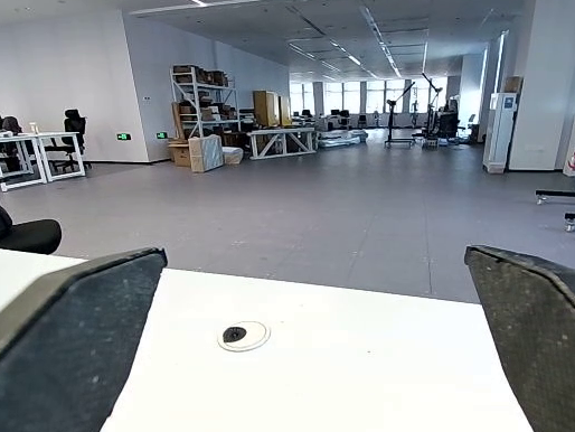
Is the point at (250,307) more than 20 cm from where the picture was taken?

yep

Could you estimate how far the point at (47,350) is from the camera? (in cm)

6.2 cm

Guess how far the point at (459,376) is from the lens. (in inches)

12.1 in

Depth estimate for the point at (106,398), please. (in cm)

7.2 cm

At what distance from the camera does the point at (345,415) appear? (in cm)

27.6 cm

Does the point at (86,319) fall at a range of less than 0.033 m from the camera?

nope

